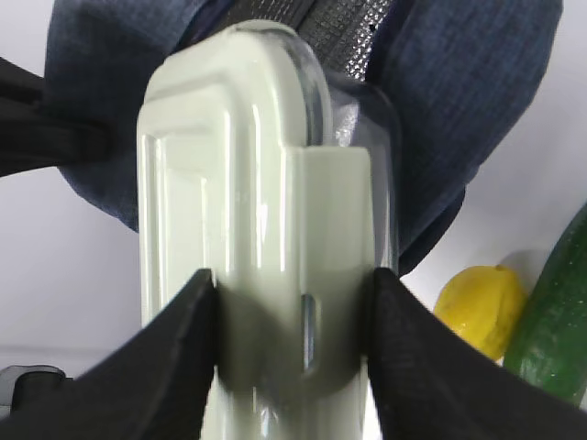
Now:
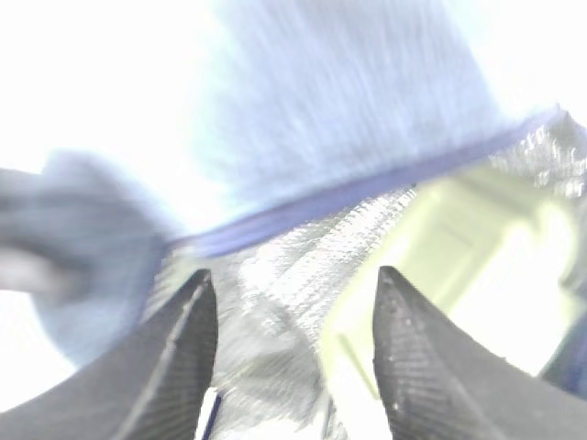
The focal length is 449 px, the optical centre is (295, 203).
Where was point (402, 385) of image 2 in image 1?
on the gripper
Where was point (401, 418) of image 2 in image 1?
on the gripper
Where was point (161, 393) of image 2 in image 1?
on the gripper
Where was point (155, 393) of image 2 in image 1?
on the gripper
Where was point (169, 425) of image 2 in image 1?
on the gripper
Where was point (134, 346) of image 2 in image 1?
on the gripper
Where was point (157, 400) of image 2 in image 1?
on the gripper
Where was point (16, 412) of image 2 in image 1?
on the gripper
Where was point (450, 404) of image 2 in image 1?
on the gripper
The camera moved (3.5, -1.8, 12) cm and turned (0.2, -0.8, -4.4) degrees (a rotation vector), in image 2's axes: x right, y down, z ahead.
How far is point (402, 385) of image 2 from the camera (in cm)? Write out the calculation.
In image 1: it moves with the camera, so can't triangulate
Estimated depth ~ 9.2 cm
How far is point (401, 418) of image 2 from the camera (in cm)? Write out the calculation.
In image 1: it moves with the camera, so can't triangulate
Estimated depth ~ 9.3 cm
